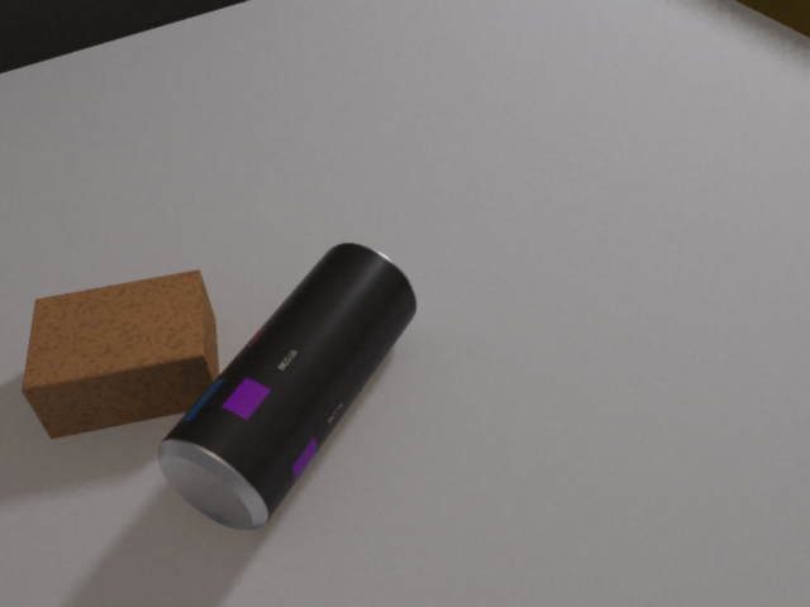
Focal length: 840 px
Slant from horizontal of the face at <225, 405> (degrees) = 5
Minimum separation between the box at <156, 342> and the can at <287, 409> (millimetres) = 12
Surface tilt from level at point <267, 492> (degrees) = 77
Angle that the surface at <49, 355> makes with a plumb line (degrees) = 90
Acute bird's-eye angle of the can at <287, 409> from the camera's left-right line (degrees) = 62
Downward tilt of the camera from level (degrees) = 45
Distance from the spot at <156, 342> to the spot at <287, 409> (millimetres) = 82
